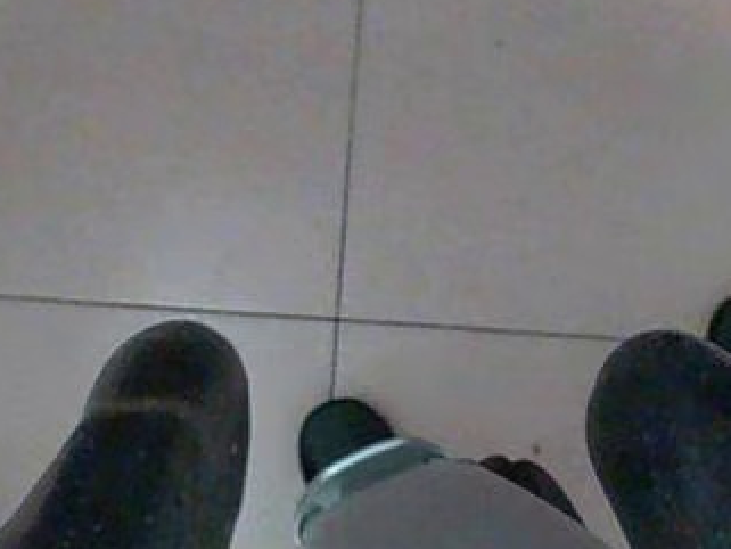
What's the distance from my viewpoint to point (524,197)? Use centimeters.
63.5 cm
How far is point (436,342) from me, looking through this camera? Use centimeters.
63.0 cm
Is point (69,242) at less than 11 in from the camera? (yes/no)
No
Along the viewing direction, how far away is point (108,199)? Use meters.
0.637 m
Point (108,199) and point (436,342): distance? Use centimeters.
24.7 cm
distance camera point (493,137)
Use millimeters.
637 mm
